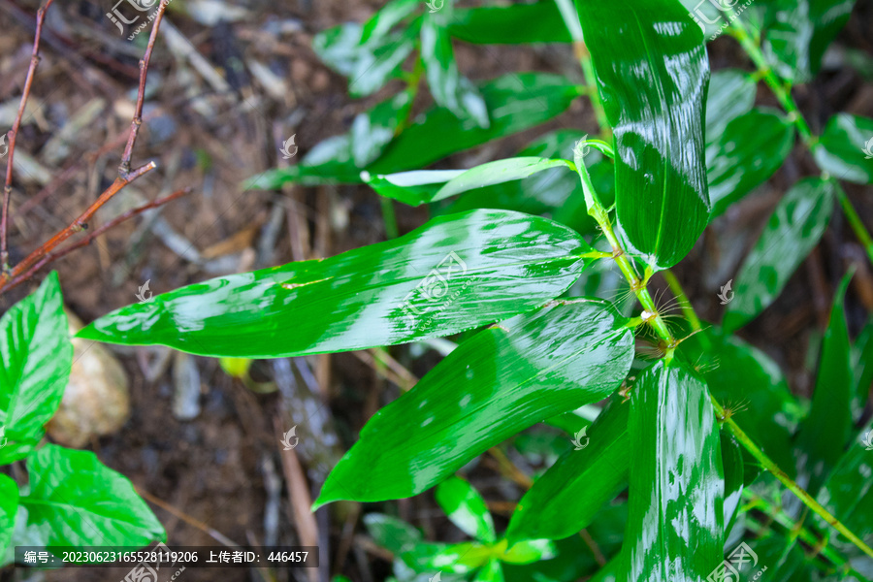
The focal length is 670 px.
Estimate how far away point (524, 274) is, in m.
0.146
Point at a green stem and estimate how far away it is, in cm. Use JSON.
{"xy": [773, 80], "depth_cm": 22.6}
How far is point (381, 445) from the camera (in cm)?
15.4
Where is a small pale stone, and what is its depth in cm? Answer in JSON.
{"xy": [90, 395], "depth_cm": 25.3}
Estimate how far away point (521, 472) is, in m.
0.306
